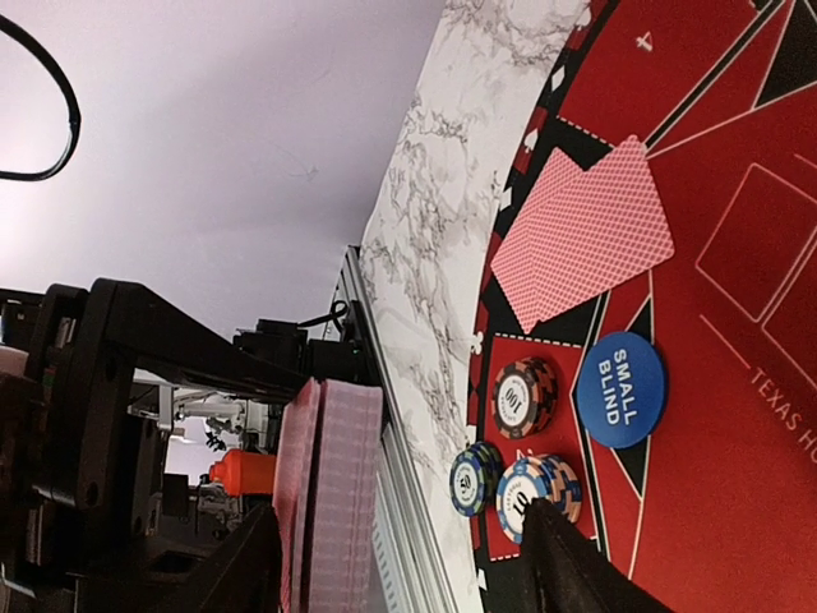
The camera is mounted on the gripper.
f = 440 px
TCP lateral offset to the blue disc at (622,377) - 9.2 centimeters right
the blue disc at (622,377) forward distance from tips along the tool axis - 7.2 centimeters
